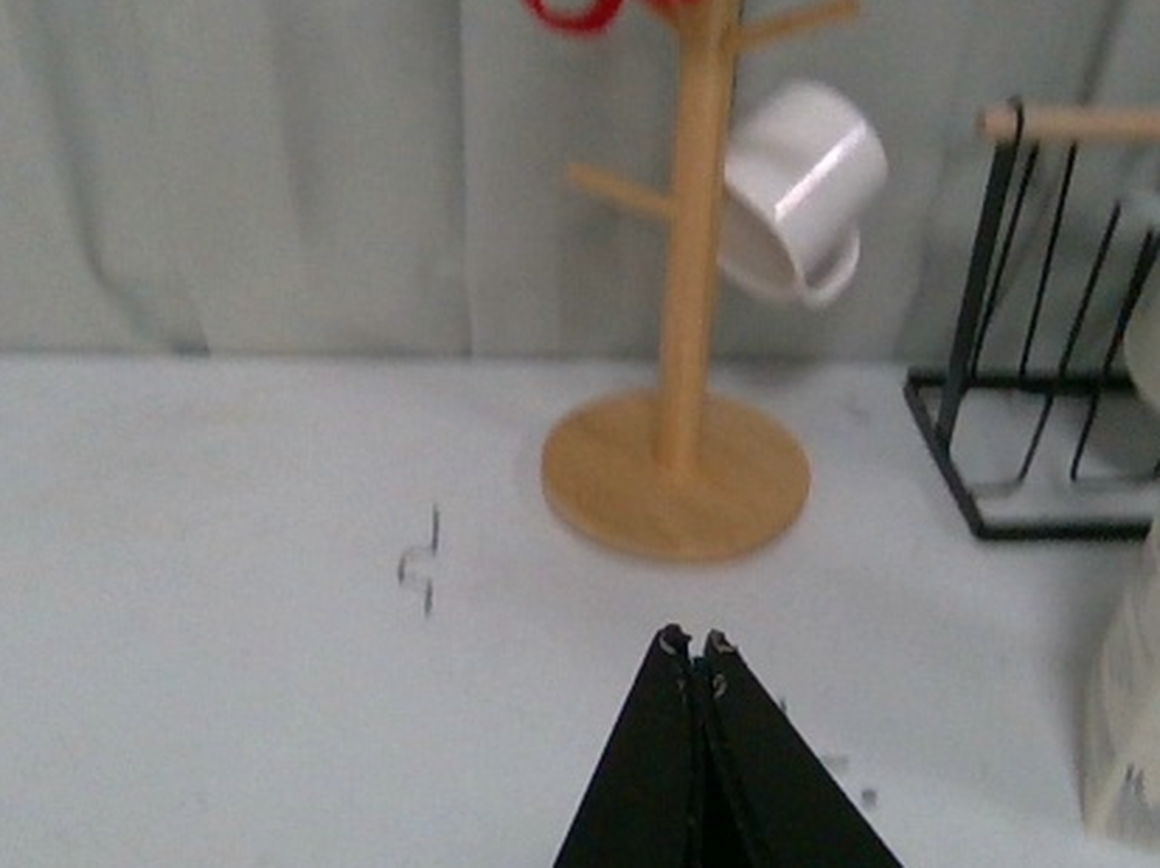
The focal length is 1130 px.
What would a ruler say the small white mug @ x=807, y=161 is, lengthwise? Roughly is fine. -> roughly 0.09 m
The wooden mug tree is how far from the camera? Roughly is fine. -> roughly 0.52 m
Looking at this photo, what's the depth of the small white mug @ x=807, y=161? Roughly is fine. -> roughly 0.46 m
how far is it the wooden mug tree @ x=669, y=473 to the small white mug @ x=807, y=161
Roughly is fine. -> roughly 0.15 m
